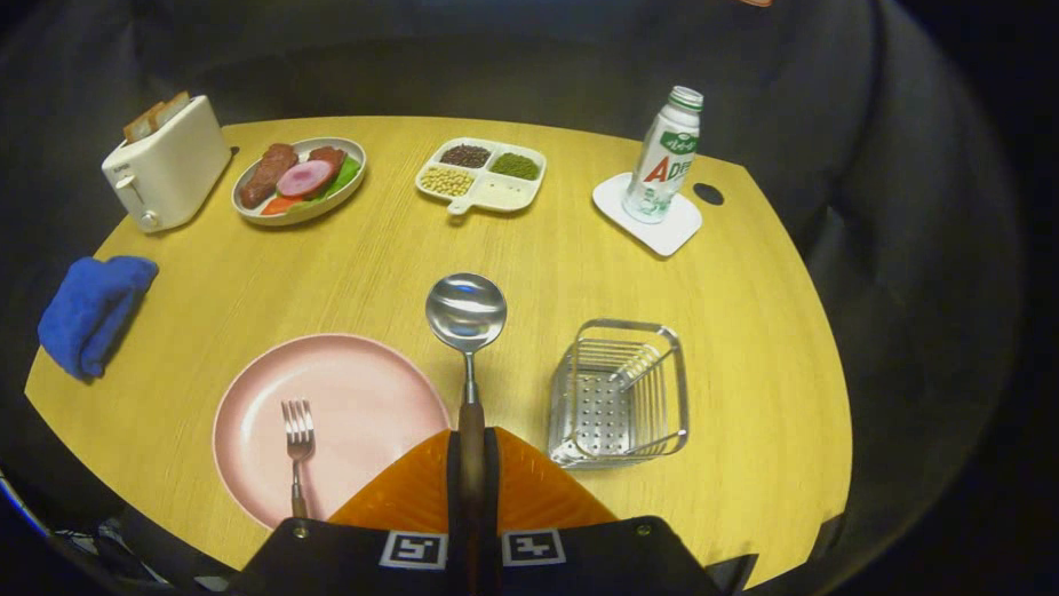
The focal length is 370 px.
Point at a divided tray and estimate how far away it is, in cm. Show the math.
Location: (482, 175)
Endpoints: (416, 176), (543, 176)
Span in the image = 543 - 416 = 127 px
Real span ≈ 18.1 cm
Depth = focal length · real span / span in the image = 370 · 18.1 / 127 = 52.7 cm
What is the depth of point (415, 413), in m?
0.279
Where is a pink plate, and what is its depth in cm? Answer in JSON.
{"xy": [352, 397], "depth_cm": 28.8}
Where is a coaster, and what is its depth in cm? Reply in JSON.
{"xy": [678, 235], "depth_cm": 44.2}
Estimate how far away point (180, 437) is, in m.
0.243
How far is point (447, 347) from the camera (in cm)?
33.5
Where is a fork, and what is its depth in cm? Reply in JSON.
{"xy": [297, 455], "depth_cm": 24.7}
